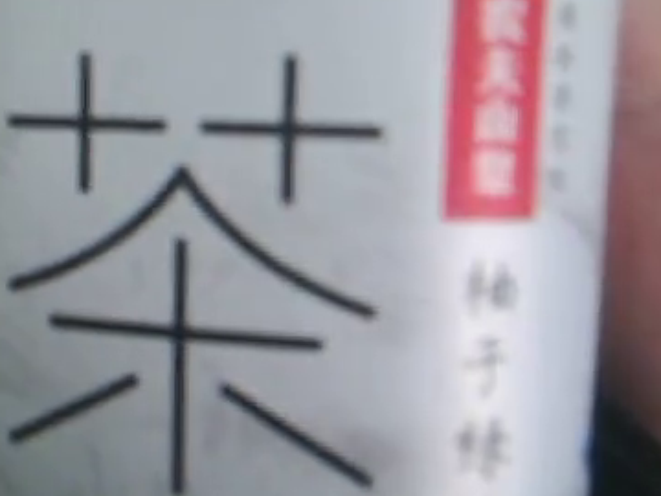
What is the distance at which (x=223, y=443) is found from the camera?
0.071 m

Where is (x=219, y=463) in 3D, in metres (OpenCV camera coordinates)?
(-0.009, 0.017, 0.072)

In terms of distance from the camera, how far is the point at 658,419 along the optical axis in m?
0.105

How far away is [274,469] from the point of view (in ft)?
0.235

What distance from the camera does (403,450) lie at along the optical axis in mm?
72

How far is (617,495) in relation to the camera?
0.102 metres

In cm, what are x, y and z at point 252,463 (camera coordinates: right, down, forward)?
(-0.6, 1.7, 7.2)

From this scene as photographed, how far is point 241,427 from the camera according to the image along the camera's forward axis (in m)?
0.071

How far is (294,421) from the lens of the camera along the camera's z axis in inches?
2.81

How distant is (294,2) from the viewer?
67 mm

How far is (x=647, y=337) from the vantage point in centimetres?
10.3
